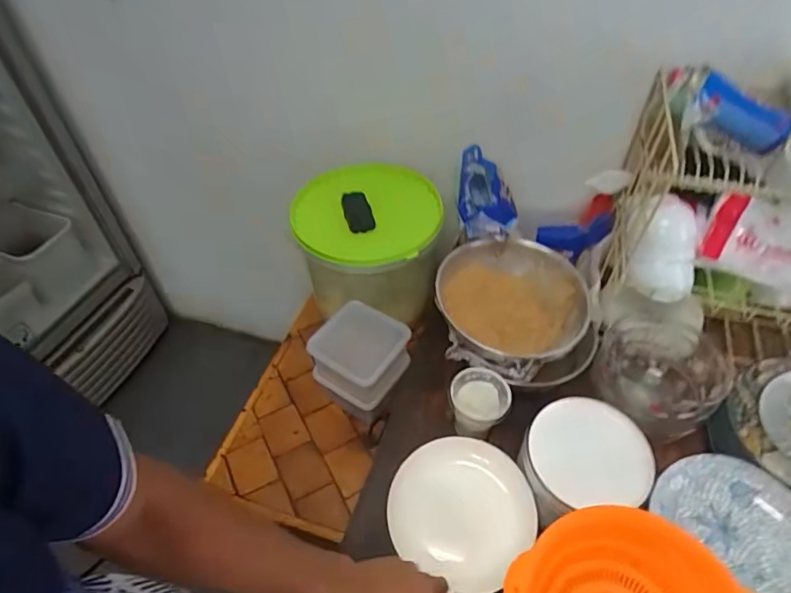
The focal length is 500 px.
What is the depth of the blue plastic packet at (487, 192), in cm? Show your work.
Edges: (477, 144), (486, 236)
Physical size ~ 16.9 cm
Apparent size = sqrt((486 - 477)**2 + (236 - 144)**2) = 92 px
Distance from the camera = focal length * physical size / apparent size = 500 * 16.9 / 92 = 91.8 cm
